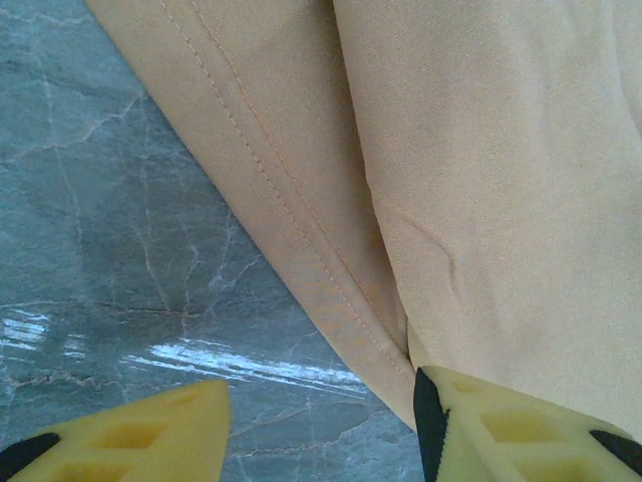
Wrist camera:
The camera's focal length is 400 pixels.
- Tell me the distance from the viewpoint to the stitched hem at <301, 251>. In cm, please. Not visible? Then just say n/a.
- 11.7 cm.
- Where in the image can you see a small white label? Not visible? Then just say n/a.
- n/a
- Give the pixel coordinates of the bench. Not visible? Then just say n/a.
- n/a
